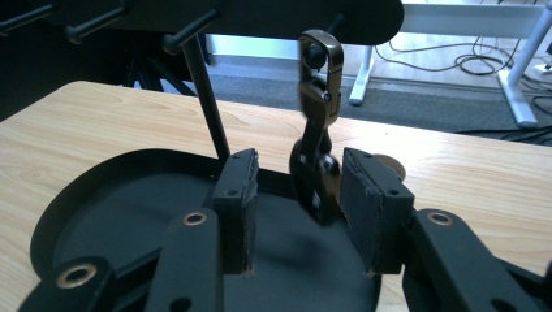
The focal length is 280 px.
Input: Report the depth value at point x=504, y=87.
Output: 150.1 cm
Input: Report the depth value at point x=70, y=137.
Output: 38.7 cm
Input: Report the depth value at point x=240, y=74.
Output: 183.4 cm
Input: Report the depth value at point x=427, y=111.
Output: 145.8 cm
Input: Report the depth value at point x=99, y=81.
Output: 125.7 cm
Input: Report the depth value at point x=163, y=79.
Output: 165.8 cm
